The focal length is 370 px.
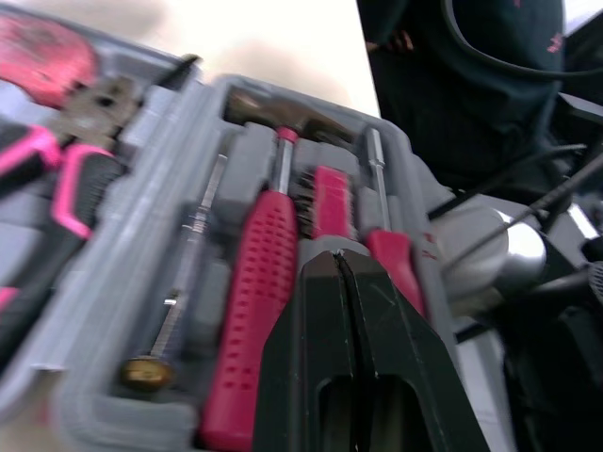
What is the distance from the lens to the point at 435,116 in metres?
0.79

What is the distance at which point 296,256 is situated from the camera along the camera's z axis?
0.478ft

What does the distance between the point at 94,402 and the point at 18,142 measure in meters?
0.10

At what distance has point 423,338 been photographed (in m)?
0.06

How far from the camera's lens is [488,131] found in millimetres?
797

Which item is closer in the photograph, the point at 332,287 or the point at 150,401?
the point at 332,287

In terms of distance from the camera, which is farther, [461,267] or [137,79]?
[461,267]

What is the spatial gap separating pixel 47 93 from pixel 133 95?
0.04 metres

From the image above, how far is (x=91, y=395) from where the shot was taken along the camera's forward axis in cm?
9.1

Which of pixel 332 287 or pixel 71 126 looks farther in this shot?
pixel 71 126

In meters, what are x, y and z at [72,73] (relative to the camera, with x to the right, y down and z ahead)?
(-0.114, -0.075, 0.174)

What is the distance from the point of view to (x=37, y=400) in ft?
0.30

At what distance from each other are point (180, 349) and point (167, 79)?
0.489 feet

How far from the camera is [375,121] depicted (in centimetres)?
22.3

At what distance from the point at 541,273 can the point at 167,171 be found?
0.867ft

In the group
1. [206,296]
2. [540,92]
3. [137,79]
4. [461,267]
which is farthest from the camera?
[540,92]

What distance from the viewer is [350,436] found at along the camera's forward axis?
0.06 m

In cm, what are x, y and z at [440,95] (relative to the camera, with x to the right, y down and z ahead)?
(28.4, -29.1, 79.7)

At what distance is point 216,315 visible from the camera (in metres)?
0.12

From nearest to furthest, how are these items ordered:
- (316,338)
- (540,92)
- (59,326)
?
(316,338), (59,326), (540,92)

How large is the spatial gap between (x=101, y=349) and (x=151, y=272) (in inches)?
1.14

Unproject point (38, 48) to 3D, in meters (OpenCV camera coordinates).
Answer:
(-0.131, -0.088, 0.174)

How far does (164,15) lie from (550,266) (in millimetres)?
345
